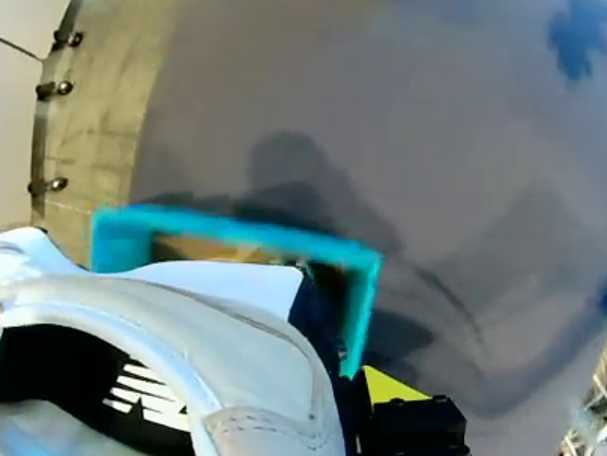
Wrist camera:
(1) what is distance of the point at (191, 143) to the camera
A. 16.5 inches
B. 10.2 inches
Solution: A
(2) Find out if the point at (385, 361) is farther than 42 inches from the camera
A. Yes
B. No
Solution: B
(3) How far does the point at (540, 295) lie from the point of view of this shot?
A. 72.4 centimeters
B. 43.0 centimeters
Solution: B
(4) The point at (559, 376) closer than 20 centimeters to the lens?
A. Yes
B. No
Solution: B
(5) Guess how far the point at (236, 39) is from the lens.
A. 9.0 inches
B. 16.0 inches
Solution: B
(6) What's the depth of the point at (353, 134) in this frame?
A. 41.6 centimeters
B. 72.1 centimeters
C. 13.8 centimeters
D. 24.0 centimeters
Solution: A
